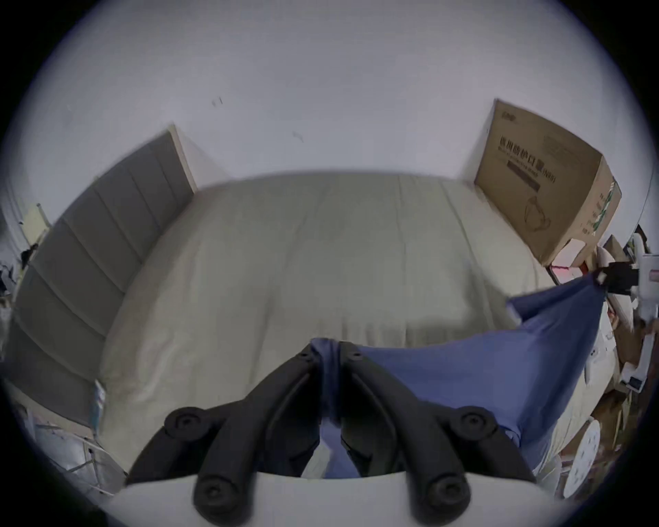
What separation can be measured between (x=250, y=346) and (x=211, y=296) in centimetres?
16.7

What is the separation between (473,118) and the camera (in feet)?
1.849

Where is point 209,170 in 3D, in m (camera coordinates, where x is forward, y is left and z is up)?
(0.780, 0.595, 0.466)

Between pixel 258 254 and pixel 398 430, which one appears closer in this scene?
pixel 398 430

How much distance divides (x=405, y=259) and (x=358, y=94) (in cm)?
66.3

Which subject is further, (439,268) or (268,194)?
(268,194)

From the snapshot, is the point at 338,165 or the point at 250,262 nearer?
the point at 250,262

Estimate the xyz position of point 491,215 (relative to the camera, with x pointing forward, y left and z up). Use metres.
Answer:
(0.607, -0.662, 0.199)

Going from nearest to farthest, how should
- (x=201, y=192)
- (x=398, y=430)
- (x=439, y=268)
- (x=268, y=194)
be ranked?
1. (x=398, y=430)
2. (x=439, y=268)
3. (x=268, y=194)
4. (x=201, y=192)

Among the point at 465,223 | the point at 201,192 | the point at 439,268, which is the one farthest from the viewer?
the point at 201,192

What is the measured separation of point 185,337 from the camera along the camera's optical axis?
336 mm

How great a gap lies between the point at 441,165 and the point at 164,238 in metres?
1.266

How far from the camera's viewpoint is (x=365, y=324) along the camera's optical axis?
0.357 meters

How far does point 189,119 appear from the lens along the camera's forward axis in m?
0.564

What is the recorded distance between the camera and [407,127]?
659 mm

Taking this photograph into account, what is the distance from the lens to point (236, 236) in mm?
539

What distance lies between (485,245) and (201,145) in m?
1.219

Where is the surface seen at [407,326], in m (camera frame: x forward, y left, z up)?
(0.349, -0.152, -0.121)

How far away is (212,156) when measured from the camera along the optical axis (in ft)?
2.398

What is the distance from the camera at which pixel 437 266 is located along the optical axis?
44.3 centimetres

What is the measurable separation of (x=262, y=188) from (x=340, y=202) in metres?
0.347

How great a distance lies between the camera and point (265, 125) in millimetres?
656

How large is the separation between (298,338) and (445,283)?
350mm
